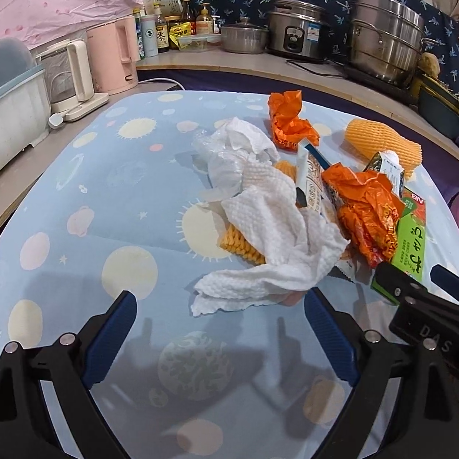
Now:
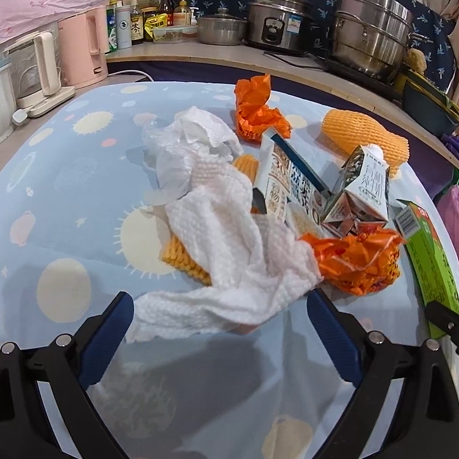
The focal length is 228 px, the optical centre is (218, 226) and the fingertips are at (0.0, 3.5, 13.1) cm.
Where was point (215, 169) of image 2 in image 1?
[263, 172]
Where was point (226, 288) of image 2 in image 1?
[278, 265]
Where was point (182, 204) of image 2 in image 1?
[238, 200]
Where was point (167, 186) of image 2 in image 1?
[220, 186]
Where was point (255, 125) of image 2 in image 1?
[289, 135]
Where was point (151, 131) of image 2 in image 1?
[203, 139]
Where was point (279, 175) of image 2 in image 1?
[314, 178]
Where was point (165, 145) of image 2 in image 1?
[217, 151]
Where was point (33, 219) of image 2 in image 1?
[92, 213]
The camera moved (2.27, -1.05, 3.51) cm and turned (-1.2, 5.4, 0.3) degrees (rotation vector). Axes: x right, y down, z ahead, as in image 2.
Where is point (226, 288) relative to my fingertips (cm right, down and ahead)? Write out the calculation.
Match in image 1: (278, 265)
Lens distortion: small
Without the rotation = (278, 265) rotated by (1.2, -5.4, -0.3) degrees = (256, 259)
Shift in x = 256 - 226 = 30 px
Pixels from centre = 256 - 218 = 38 px
Depth = (focal length × move right - pixels from centre × move ahead) / shift = (228 × 2.27 - 38 × 3.51) / 30 = (517.56 - 133.38) / 30 = 384.18 / 30 = 12.8 cm
Right of the camera = (x - centre x) × depth / focal length = (226 - 218) × 12.8 / 228 = 0.4 cm
Down from the camera = (y - centre y) × depth / focal length = (288 - 226) × 12.8 / 228 = 3.5 cm
From the fingertips = (right, down, depth) - fingertips = (0.4, 3.5, 12.8) - (0.0, 3.5, 13.1) = (0.4, 0.0, -0.3) cm
Would the fingertips close on that exact spot? yes
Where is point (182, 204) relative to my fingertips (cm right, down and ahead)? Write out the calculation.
Match in image 1: (238, 200)
Lens distortion: small
Without the rotation = (238, 200) rotated by (1.2, -5.4, -0.3) degrees = (216, 195)
Shift in x = 216 - 182 = 34 px
Pixels from centre = 216 - 218 = -2 px
Depth = (focal length × move right - pixels from centre × move ahead) / shift = (228 × 2.27 - (-2) × 3.51) / 34 = (517.56 - (-7.02)) / 34 = 524.58 / 34 = 15.4 cm
Right of the camera = (x - centre x) × depth / focal length = (182 - 218) × 15.4 / 228 = -2.4 cm
Down from the camera = (y - centre y) × depth / focal length = (204 - 226) × 15.4 / 228 = -1.5 cm
From the fingertips = (right, down, depth) - fingertips = (-2.4, -1.5, 15.4) - (0.0, 3.5, 13.1) = (-2.4, -5.0, 2.3) cm
Would the fingertips close on that exact spot? no
